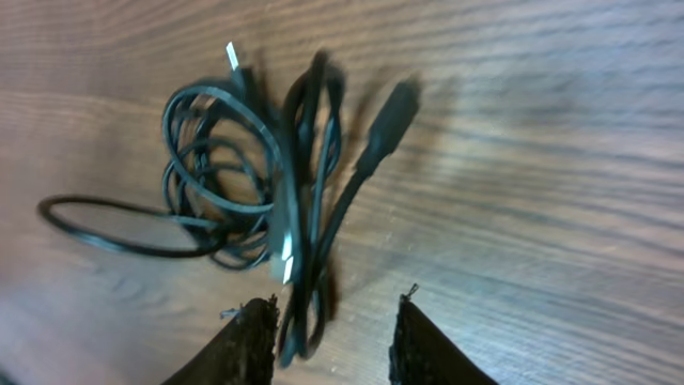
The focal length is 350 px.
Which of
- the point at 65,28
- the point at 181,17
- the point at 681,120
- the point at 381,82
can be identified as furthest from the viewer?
the point at 65,28

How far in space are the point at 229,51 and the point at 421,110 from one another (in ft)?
0.411

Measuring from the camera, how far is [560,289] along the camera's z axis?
152mm

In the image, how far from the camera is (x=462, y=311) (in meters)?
0.175

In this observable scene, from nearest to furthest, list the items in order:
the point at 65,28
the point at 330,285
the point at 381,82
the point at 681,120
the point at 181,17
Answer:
the point at 681,120 < the point at 381,82 < the point at 330,285 < the point at 181,17 < the point at 65,28

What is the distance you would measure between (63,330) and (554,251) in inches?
20.32

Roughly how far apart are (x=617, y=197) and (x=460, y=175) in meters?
0.061

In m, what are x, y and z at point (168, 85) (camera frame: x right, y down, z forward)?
(-0.124, -0.077, 0.251)

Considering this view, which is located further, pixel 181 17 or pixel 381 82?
pixel 181 17

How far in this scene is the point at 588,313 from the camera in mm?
148

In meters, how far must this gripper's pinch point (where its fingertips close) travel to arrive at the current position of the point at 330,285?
0.119

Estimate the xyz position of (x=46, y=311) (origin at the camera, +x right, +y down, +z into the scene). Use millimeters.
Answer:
(-360, 149, 423)

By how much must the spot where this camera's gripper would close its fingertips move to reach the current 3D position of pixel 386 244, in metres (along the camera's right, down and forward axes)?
(0.026, -0.006, 0.094)

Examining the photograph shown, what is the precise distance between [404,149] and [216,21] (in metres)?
0.148

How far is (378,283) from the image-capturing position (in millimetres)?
195

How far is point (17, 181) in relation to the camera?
401 millimetres

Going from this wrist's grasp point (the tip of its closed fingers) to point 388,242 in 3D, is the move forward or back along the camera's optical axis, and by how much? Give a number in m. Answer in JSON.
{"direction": "forward", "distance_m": 0.093}

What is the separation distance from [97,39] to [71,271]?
250mm

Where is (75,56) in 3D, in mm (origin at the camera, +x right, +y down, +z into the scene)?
(-231, -118, 301)

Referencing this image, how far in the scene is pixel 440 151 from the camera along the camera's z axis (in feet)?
0.547

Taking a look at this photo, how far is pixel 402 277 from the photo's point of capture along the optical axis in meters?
0.188

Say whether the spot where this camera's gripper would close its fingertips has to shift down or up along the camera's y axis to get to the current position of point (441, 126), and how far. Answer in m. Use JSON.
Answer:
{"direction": "up", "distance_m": 0.065}

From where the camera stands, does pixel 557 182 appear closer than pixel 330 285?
Yes

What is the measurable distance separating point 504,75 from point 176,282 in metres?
0.278

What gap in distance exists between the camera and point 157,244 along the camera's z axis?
289mm

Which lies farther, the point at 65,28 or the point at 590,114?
the point at 65,28

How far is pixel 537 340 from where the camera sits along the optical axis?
16.0 centimetres
